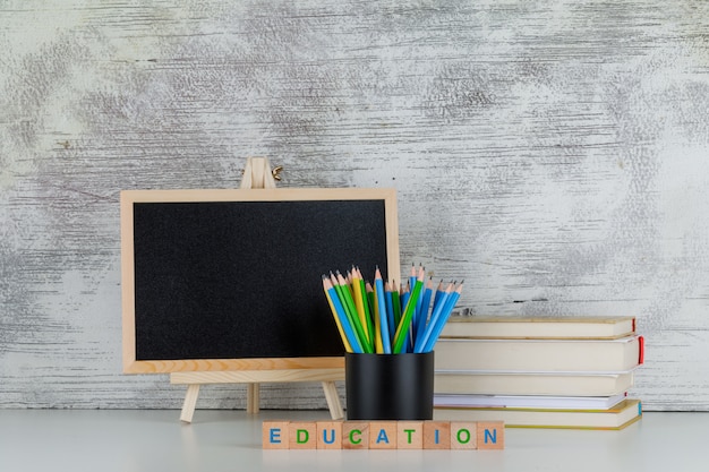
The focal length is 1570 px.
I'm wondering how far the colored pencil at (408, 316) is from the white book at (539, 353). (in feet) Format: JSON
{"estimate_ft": 0.6}
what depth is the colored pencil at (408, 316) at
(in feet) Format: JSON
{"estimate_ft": 5.4}
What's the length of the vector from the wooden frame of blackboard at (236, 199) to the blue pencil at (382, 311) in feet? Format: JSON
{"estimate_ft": 0.9}
